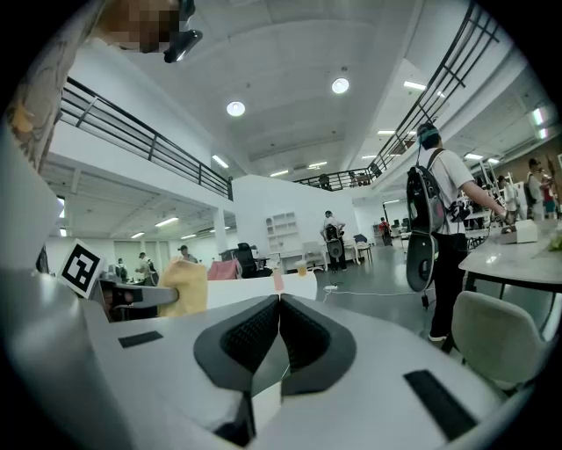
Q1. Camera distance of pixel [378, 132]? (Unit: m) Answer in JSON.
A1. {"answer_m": 4.90}

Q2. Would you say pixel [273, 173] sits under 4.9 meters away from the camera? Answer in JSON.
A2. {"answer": false}

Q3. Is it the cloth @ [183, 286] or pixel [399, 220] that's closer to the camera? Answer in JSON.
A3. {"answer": "cloth @ [183, 286]"}

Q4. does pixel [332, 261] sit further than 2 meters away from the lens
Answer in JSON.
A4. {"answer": true}

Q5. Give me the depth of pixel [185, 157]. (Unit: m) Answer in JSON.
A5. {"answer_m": 2.76}

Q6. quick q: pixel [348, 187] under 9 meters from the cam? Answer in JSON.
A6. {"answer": true}

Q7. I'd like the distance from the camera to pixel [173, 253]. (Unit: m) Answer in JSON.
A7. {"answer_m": 5.90}

